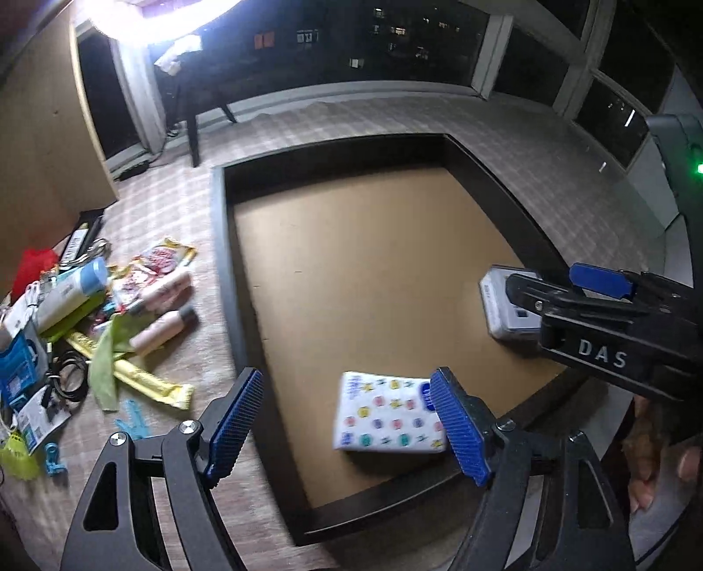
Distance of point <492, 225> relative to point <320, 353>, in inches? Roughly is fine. about 10in
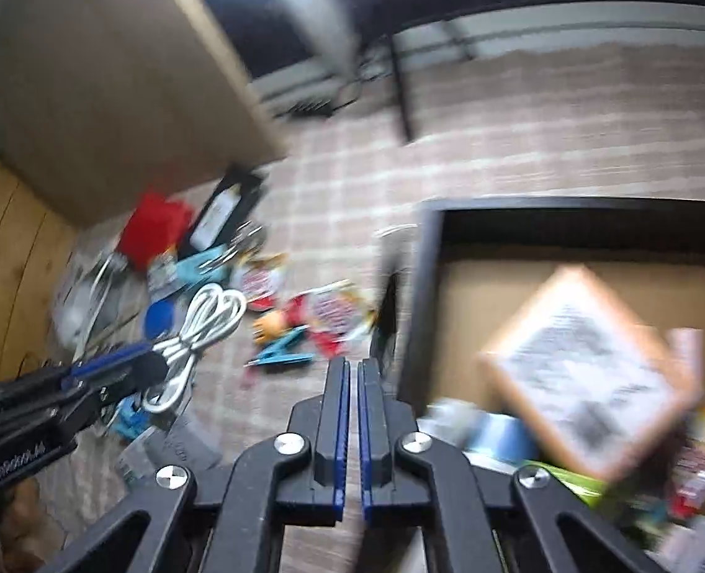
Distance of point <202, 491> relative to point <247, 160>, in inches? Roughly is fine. about 17in
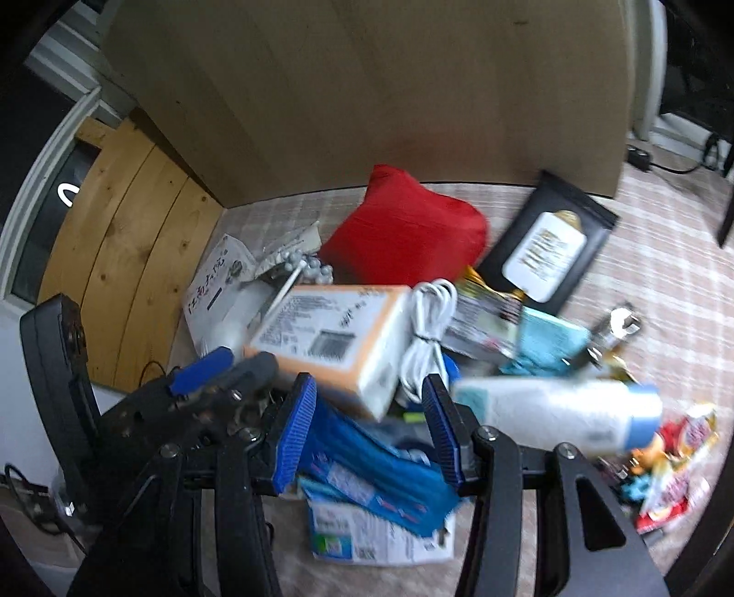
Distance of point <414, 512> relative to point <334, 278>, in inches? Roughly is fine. about 7in
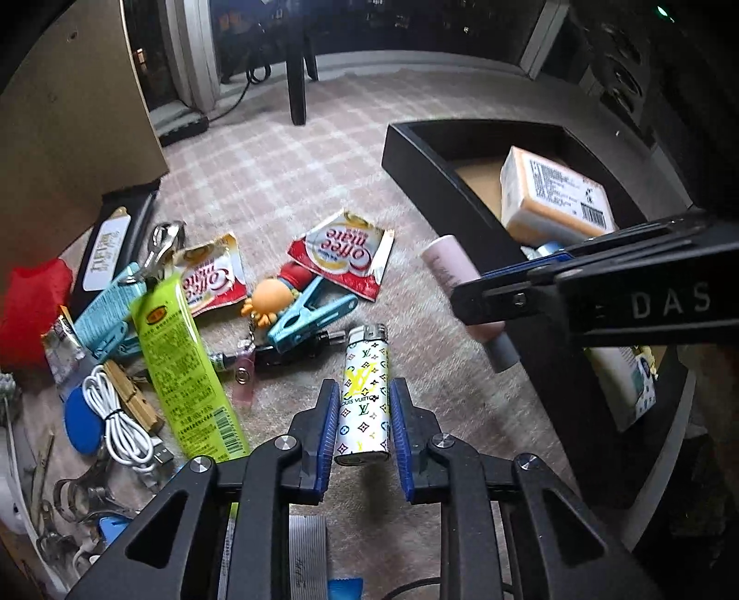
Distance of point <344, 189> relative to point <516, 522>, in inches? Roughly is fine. about 10in
